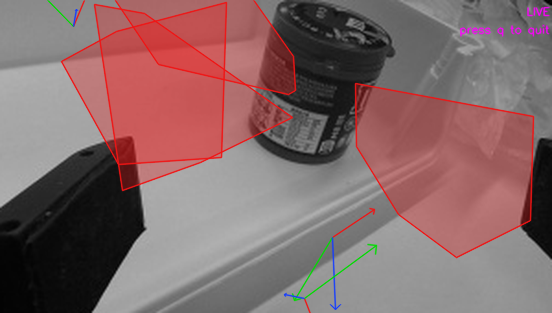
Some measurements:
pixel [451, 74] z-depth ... 213 mm
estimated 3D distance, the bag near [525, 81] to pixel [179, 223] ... 214 mm
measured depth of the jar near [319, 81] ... 200 mm
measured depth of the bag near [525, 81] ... 233 mm
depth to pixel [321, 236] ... 193 mm
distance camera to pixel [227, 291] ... 162 mm
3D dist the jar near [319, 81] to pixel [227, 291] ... 108 mm
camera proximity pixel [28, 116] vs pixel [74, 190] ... pixel [74, 190]
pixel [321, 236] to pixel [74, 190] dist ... 138 mm
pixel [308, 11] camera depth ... 210 mm
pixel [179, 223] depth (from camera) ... 181 mm
